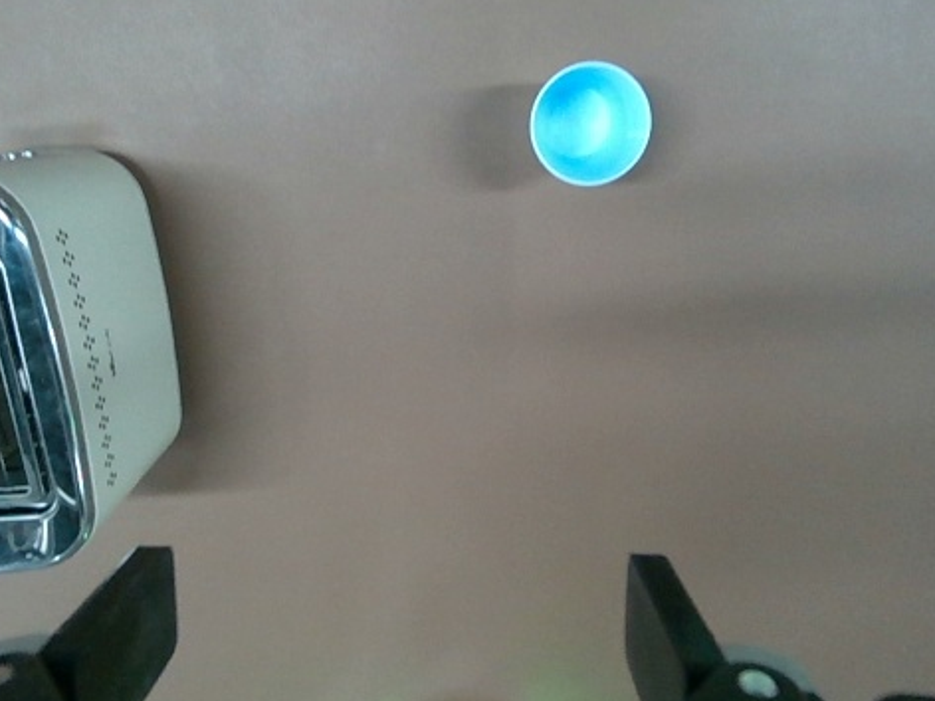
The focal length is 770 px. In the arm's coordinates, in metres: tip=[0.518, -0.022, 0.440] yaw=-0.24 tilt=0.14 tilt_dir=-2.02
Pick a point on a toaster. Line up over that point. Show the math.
Toaster: pixel (14, 262)
Spot straight below the gripper: (452, 259)
Error right in the image: about -0.238 m
Error up in the image: about 0.032 m
Image right, in the arm's axes = (cos(yaw), sin(yaw)) = (cos(-0.24), sin(-0.24)) = (0.971, -0.238)
Image up, in the arm's axes = (-sin(yaw), cos(yaw)) = (0.238, 0.971)
Move = error right * image right + error up * image up = -0.238 * (0.971, -0.238) + 0.032 * (0.238, 0.971) = (-0.223, 0.088) m
Goal = tip + move = (0.518, -0.022) + (-0.223, 0.088) = (0.295, 0.066) m
Distance to move = sqrt((-0.223)^2 + 0.088^2) = 0.240 m
Lined up before moving (within 0.02 m)? 0.240 >= 0.02, so no
